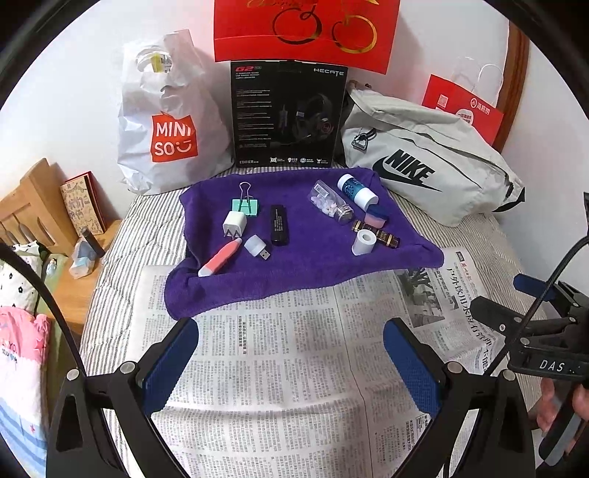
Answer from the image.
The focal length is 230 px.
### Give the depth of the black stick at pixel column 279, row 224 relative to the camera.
Approximately 327 millimetres.

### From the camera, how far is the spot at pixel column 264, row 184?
Approximately 383 millimetres.

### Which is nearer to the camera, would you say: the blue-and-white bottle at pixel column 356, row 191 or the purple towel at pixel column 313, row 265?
The purple towel.

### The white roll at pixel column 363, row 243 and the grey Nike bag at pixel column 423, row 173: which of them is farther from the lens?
The grey Nike bag.

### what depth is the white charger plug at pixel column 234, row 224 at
Approximately 304 millimetres.

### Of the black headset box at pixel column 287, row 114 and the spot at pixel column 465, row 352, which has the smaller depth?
The spot at pixel column 465, row 352.

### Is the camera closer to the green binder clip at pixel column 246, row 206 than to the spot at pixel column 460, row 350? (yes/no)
No.

